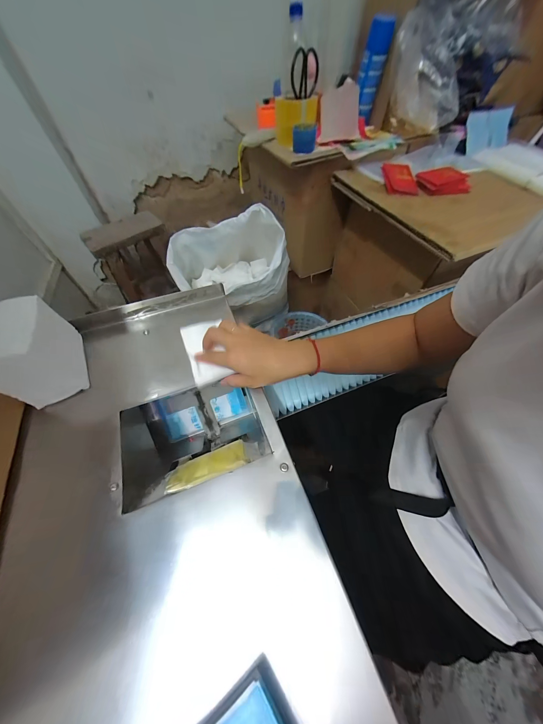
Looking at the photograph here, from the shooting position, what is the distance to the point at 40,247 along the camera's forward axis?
108.8 centimetres

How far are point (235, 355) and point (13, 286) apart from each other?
1.507m

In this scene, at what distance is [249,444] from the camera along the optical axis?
33.8 cm

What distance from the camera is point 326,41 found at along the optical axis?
23.67 inches

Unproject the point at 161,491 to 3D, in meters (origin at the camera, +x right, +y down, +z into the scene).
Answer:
(-0.139, 0.164, 0.292)

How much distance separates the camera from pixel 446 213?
21.83 inches

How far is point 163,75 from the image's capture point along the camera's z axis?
70.8 centimetres

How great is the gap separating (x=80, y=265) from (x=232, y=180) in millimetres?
940

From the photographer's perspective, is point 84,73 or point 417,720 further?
point 84,73

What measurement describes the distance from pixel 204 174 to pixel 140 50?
627 mm

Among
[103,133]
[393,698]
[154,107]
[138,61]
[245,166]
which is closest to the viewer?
[393,698]

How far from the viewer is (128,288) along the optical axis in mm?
1305

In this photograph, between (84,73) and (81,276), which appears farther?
(81,276)

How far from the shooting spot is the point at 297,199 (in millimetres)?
782

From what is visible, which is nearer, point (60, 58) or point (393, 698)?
point (393, 698)

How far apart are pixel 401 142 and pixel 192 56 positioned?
2.064 ft

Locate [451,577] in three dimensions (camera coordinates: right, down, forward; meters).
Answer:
(0.210, 0.252, 0.270)

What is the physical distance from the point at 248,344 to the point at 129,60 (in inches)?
39.45

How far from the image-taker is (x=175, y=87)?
2.504 ft

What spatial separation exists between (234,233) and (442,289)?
2.094 feet

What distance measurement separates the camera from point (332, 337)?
1.112 ft

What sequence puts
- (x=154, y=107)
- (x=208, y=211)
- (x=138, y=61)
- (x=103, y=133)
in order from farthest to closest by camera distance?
(x=208, y=211) > (x=103, y=133) > (x=154, y=107) > (x=138, y=61)

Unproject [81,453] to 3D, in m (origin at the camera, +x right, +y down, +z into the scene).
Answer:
(-0.340, 0.163, 0.414)
